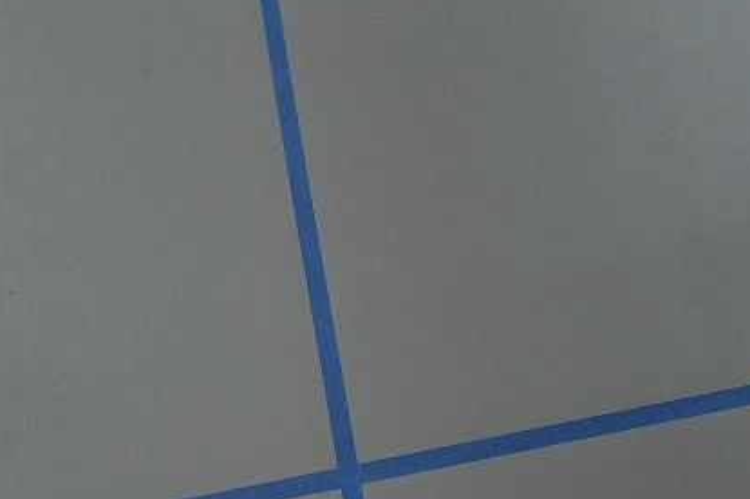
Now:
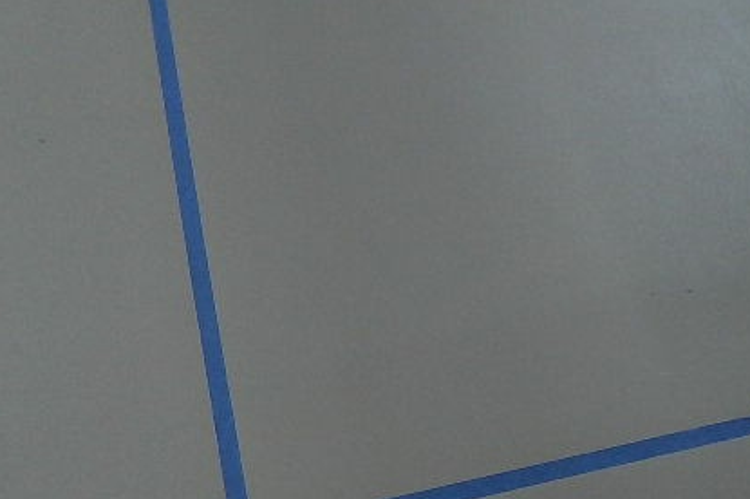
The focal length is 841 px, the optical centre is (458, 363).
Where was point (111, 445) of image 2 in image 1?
[218, 377]
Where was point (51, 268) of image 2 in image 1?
[156, 199]
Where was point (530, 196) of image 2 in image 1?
[644, 124]
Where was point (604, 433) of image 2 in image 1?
[720, 374]
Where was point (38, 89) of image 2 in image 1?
[140, 17]
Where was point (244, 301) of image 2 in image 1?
[348, 233]
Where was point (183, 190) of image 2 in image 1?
[286, 120]
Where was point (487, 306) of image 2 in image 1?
[597, 240]
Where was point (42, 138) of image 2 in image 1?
[145, 67]
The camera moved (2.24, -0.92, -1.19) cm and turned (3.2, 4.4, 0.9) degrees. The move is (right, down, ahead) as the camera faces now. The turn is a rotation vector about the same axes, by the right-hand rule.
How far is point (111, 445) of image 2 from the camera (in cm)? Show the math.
Match in image 1: (218, 377)
Lens distortion: small
Without the rotation = (218, 377) rotated by (-3.2, -4.4, -0.9) degrees = (146, 429)
Parallax in x = 146 − 111 = 35 px
Pixels from centre = 146 − 458 = -312 px
Depth = (focal length × move right − pixels from centre × move ahead) / parallax = (841 × 2.24 − (-312) × (-1.19)) / 35 = (1883.84 − 371.28) / 35 = 1512.56 / 35 = 43.2 cm
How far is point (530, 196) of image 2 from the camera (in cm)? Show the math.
Match in image 1: (644, 124)
Lens distortion: small
Without the rotation = (644, 124) rotated by (-3.2, -4.4, -0.9) degrees = (572, 175)
Parallax in x = 572 − 530 = 42 px
Pixels from centre = 572 − 458 = 114 px
Depth = (focal length × move right − pixels from centre × move ahead) / parallax = (841 × 2.24 − 114 × (-1.19)) / 42 = (1883.84 − (-135.66)) / 42 = 2019.5 / 42 = 48.1 cm
